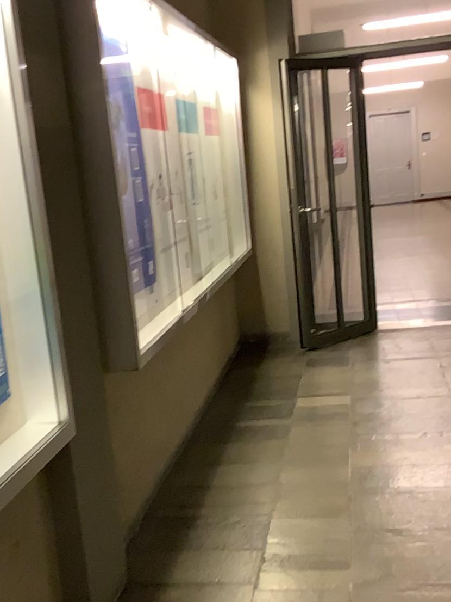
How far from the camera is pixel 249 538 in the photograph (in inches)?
132

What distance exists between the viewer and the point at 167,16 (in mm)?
4798

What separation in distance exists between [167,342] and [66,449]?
1562 mm

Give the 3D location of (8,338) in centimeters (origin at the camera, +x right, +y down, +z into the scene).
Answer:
(-59, 10, 232)

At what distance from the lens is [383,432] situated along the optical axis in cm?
443

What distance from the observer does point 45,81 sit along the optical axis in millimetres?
2599

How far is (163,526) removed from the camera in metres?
3.56

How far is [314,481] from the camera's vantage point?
3.88 metres

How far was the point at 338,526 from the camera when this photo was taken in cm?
339

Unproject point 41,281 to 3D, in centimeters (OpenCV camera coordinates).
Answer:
(-51, -5, 237)

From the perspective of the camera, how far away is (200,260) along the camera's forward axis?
4.87 meters

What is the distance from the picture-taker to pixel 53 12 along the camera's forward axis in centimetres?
273

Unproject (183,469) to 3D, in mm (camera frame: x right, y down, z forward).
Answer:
(-203, 820, 4186)
